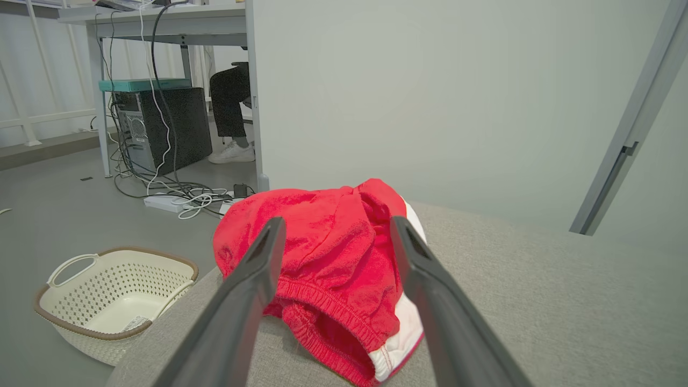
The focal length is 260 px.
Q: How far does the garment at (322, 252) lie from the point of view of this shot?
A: About 230 millimetres
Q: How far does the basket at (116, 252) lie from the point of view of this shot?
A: About 671 millimetres
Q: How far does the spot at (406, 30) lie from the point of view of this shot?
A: About 645 millimetres
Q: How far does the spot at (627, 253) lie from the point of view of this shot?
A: About 376 millimetres
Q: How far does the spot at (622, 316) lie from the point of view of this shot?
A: About 257 millimetres
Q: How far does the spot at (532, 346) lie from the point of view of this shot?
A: About 228 millimetres
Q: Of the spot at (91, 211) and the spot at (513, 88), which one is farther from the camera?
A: The spot at (91, 211)
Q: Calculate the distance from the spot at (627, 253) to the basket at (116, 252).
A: About 1063 millimetres
